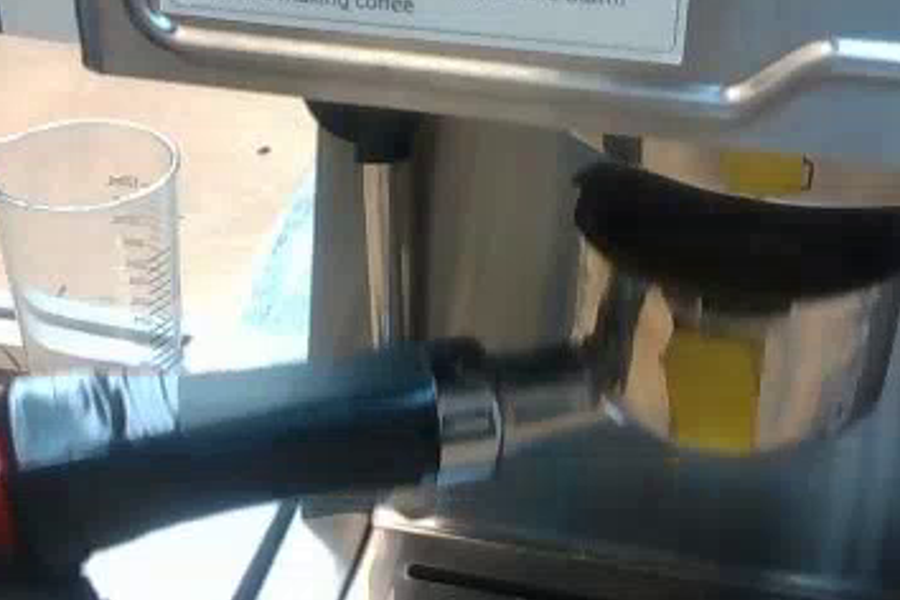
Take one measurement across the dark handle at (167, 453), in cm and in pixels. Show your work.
Real size ≈ 7.1 cm
Endpoints: (8, 479), (435, 411)
Size in pixels = √((435 − 8)² + (479 − 411)²) = 432 px
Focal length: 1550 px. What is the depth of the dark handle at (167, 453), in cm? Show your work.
Distance from the camera = focal length × real size / size in pixels = 1550 × 7.1 / 432 = 25.5 cm
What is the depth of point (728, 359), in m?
0.25
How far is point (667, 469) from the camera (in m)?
0.37
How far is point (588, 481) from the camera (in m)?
0.37
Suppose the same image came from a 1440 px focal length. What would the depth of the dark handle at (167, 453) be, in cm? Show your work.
Distance from the camera = focal length × real size / size in pixels = 1440 × 7.1 / 432 = 23.7 cm
